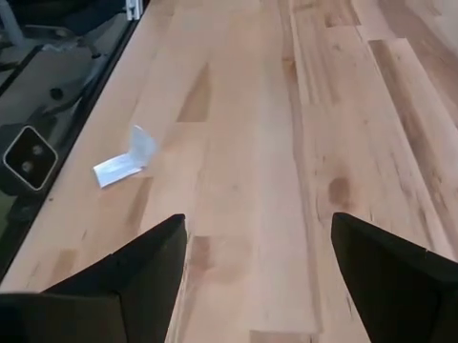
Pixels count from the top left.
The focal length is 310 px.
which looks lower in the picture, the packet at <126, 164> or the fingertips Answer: the fingertips
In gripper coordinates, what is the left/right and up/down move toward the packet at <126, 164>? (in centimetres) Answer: 11.0 cm to the left / 3.8 cm down
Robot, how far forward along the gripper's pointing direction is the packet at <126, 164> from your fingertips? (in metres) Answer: about 0.171 m
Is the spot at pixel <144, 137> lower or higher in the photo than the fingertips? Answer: higher
